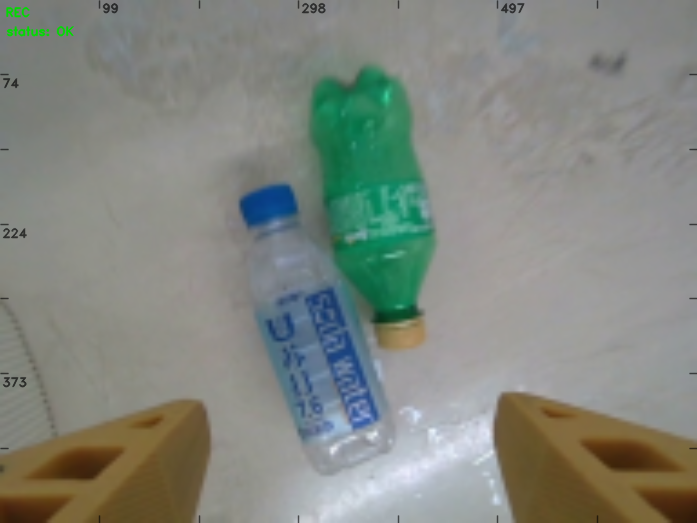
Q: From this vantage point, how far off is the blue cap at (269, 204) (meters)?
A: 0.238 metres
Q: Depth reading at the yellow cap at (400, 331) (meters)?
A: 0.244 metres
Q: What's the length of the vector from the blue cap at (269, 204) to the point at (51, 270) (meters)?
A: 0.147 metres
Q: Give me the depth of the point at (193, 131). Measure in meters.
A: 0.274 metres
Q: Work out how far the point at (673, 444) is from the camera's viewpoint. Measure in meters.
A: 0.067 metres
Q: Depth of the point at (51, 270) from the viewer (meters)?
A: 0.262 metres
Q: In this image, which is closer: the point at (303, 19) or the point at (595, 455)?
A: The point at (595, 455)
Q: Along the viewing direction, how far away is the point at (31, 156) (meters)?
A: 0.261 metres
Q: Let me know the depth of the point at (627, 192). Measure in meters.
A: 0.313 metres
